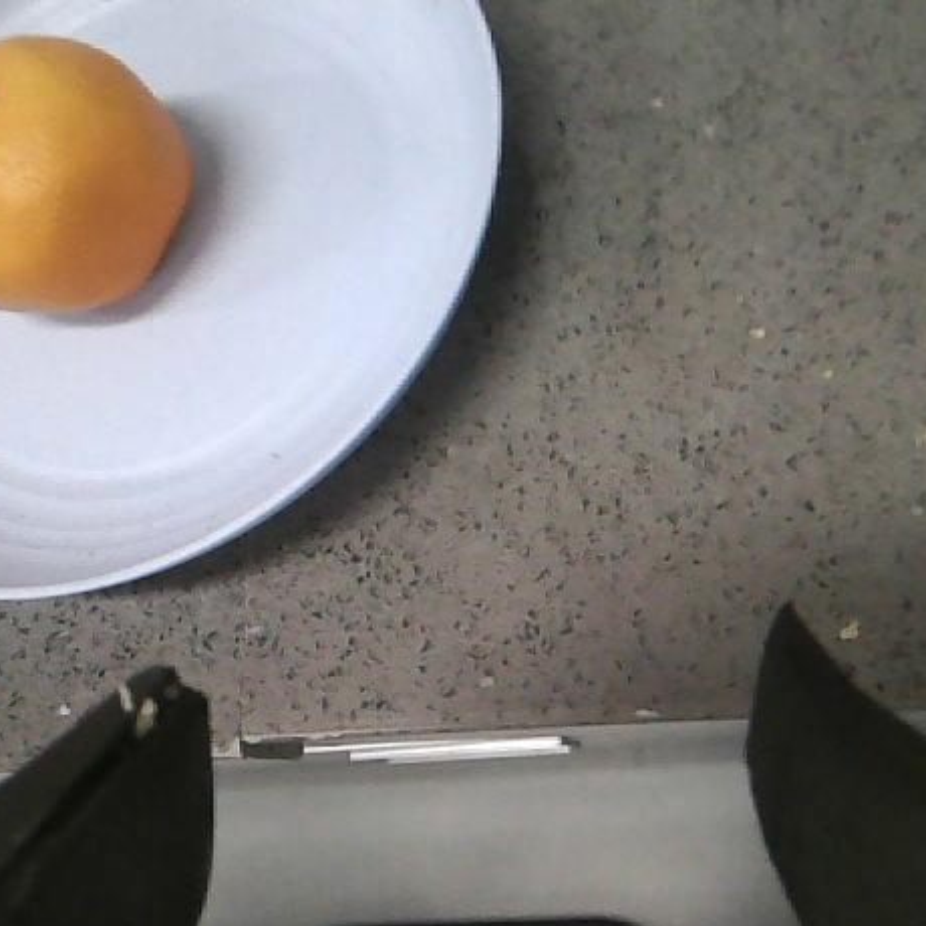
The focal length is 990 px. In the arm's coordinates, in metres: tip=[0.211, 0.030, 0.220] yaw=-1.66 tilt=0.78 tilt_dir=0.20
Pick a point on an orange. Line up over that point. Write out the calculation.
Orange: pixel (41, 176)
Spot straight below the gripper: (613, 785)
Offset right in the picture ≈ -0.116 m
Offset up in the picture ≈ 0.137 m
Picture right, in the arm's axes = (cos(yaw), sin(yaw)) = (cos(-1.66), sin(-1.66)) = (-0.089, -0.996)
Picture up, in the arm's axes = (-sin(yaw), cos(yaw)) = (0.996, -0.089)
Move = offset right × picture right + offset up × picture up = -0.116 × (-0.089, -0.996) + 0.137 × (0.996, -0.089) = (0.147, 0.103) m
Goal = tip + move = (0.211, 0.030) + (0.147, 0.103) = (0.358, 0.133) m
Distance to move = √(0.147² + 0.103²) = 0.179 m
Already lined up (within 0.02 m)? 0.179 ≥ 0.02, so no
